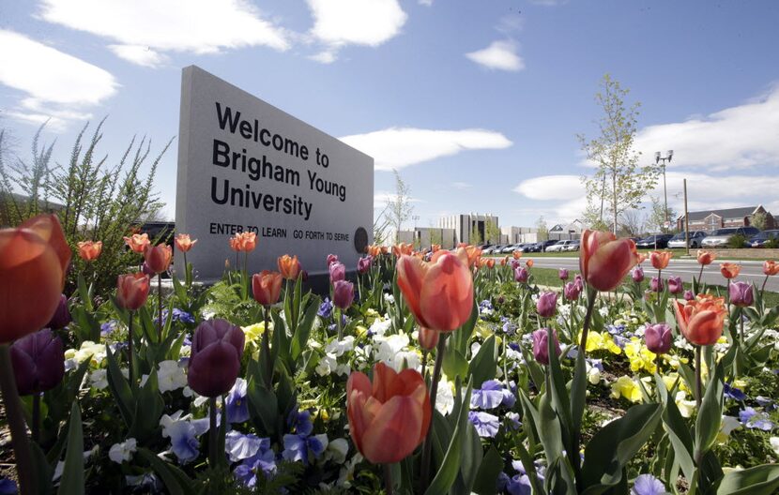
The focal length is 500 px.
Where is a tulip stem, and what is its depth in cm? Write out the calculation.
Pixel: (267, 350)
Edges: (265, 306), (269, 389)
Size in pixels = √((269 - 265)² + (389 - 306)²) = 83 px
True size ≈ 15.0 cm
Distance from the camera = focal length × true size / size in pixels = 500 × 15.0 / 83 = 90.4 cm
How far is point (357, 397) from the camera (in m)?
0.561
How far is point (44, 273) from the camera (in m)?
0.501
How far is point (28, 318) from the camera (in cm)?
50.1
